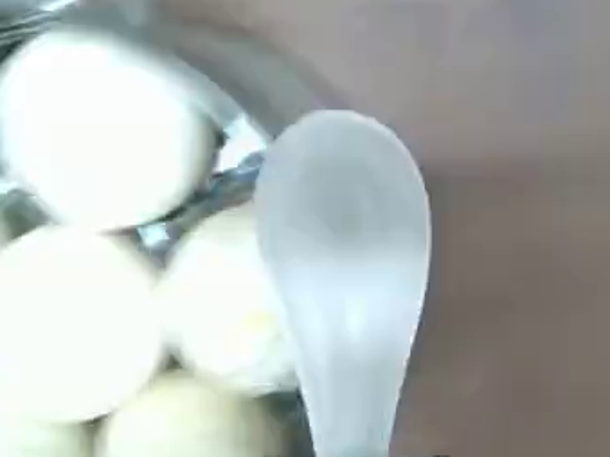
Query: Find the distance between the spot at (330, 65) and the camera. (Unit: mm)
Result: 417 mm
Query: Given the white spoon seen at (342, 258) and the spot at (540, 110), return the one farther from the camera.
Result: the spot at (540, 110)
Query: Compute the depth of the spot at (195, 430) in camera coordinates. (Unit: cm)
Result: 28.7 cm
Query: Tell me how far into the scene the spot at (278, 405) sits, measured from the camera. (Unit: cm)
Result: 31.2 cm
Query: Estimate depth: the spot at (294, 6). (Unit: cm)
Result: 41.3 cm
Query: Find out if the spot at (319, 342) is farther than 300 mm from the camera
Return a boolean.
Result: false
